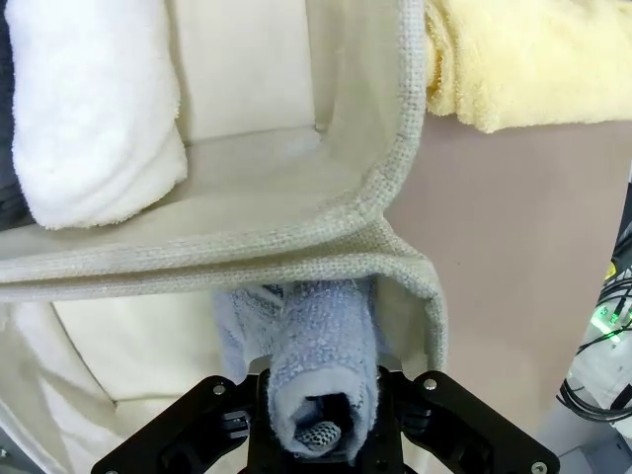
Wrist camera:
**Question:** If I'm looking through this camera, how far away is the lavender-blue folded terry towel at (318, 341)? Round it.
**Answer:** About 9 cm from the camera.

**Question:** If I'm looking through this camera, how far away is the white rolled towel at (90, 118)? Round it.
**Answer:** About 12 cm from the camera.

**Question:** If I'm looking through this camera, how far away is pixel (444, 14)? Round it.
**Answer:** About 13 cm from the camera.

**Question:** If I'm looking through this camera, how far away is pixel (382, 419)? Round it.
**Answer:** About 9 cm from the camera.

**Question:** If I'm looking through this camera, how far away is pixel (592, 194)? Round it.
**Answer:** About 25 cm from the camera.

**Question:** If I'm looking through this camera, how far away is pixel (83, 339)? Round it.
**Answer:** About 26 cm from the camera.

